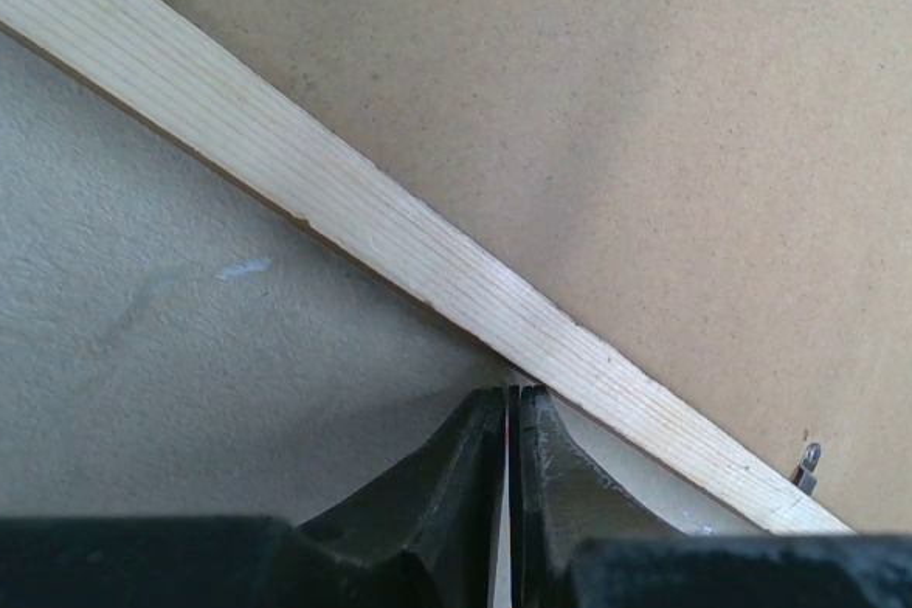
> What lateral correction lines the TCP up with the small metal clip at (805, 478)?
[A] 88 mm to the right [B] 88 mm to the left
A
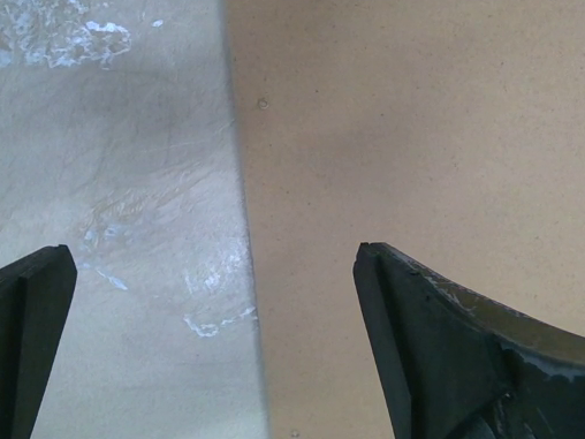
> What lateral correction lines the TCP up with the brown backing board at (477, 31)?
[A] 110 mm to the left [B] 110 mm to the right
B
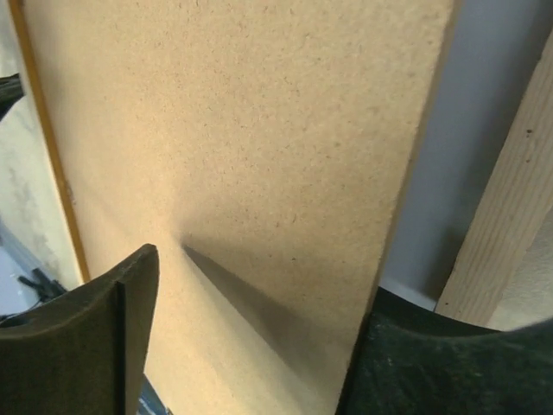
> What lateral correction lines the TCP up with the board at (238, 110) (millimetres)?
3 mm to the right
